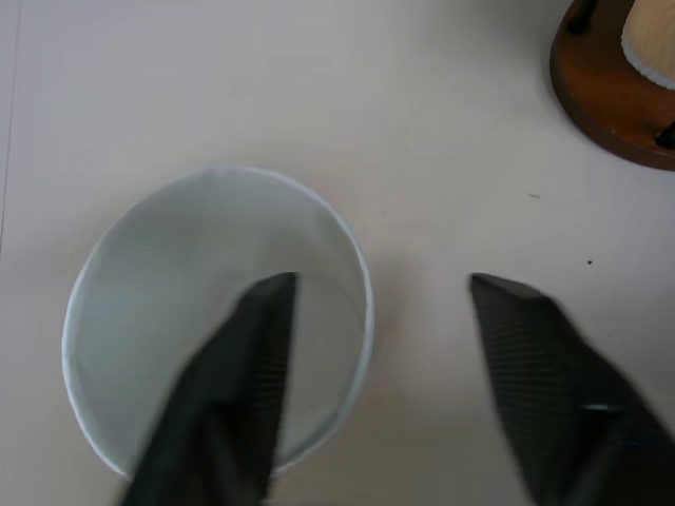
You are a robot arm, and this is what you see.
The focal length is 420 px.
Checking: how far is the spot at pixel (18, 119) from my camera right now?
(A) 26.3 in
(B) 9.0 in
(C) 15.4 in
(B) 9.0 in
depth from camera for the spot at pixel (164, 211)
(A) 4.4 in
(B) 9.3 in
(A) 4.4 in
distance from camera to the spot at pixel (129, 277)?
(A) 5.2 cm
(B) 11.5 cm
(B) 11.5 cm
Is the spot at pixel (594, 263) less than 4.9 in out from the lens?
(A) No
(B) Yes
(A) No
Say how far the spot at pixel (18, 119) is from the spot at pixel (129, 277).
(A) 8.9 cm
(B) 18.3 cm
(B) 18.3 cm
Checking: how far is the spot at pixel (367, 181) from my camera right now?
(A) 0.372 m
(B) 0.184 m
(B) 0.184 m
